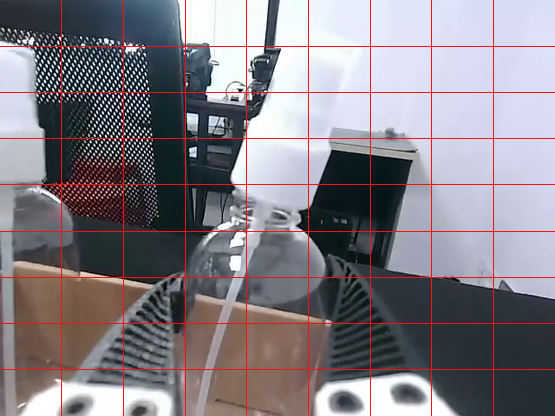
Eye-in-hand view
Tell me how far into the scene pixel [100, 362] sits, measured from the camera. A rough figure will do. Roughly 8 centimetres.
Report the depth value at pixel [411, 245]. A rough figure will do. Roughly 178 centimetres.
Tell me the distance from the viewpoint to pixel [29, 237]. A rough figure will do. Roughly 14 centimetres.
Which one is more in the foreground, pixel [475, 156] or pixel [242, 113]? Pixel [242, 113].
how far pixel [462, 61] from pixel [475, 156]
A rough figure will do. Roughly 39 centimetres.
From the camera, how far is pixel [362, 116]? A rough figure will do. Roughly 188 centimetres.
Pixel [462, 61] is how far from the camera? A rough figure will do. Roughly 158 centimetres.
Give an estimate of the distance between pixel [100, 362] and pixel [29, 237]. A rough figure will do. Roughly 8 centimetres.
